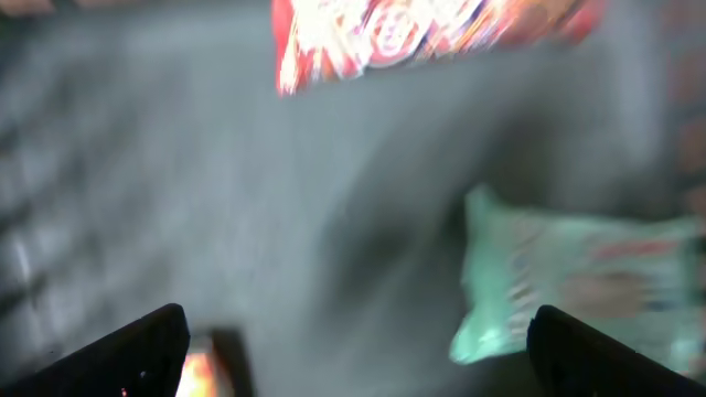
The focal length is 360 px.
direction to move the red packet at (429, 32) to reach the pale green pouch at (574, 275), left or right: right
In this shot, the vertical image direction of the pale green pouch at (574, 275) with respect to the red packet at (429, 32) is down.
